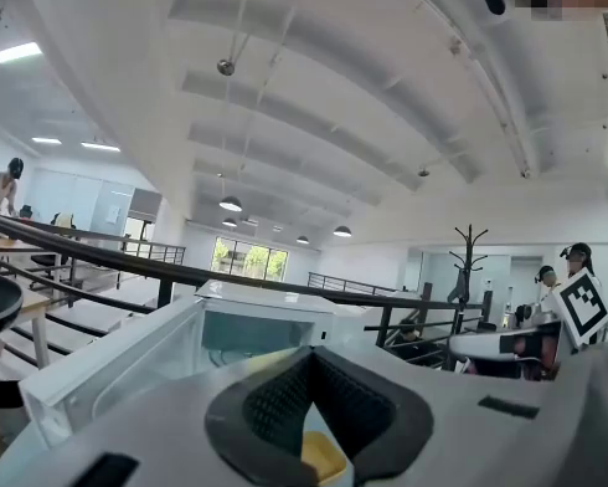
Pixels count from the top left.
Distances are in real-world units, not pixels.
the point at (x=240, y=268) distance from the point at (x=460, y=118) = 6.47 m
lens-to-point at (x=324, y=246) distance = 6.45 m
the point at (x=303, y=143) observed depth = 3.77 m
